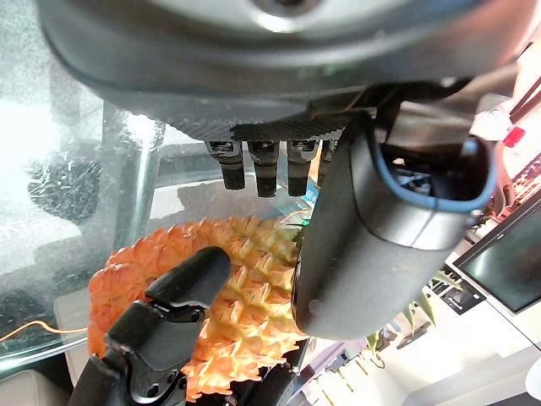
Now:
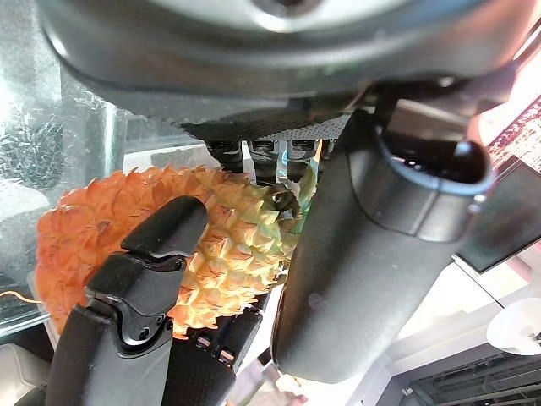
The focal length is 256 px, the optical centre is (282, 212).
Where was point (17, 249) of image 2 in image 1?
[48, 282]
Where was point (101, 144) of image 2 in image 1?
[134, 185]
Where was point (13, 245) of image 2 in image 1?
[45, 278]
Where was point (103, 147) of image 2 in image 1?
[136, 188]
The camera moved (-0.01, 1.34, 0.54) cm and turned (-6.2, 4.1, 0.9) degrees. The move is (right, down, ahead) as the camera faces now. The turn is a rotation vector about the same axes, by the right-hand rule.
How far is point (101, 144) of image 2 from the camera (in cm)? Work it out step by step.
Match in image 1: (134, 185)
Lens distortion: small
With the camera's turn undone = (134, 185) rotated by (6.2, -4.1, -0.9) degrees = (105, 157)
Disparity in y = 157 - 144 = 13 px
Pixels from centre = 157 - 212 = -55 px
Depth = (focal length · move down - pixels from centre · move ahead) / disparity = (256 · 1.34 - (-55) · 0.54) / 13 = (343.04 - (-29.7)) / 13 = 372.74 / 13 = 28.7 cm
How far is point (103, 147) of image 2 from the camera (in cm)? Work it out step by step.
Match in image 1: (136, 188)
Lens distortion: small
With the camera's turn undone = (136, 188) rotated by (6.2, -4.1, -0.9) degrees = (107, 160)
Disparity in y = 160 - 147 = 13 px
Pixels from centre = 160 - 212 = -52 px
Depth = (focal length · move down - pixels from centre · move ahead) / disparity = (256 · 1.34 - (-52) · 0.54) / 13 = (343.04 - (-28.08)) / 13 = 371.12 / 13 = 28.5 cm
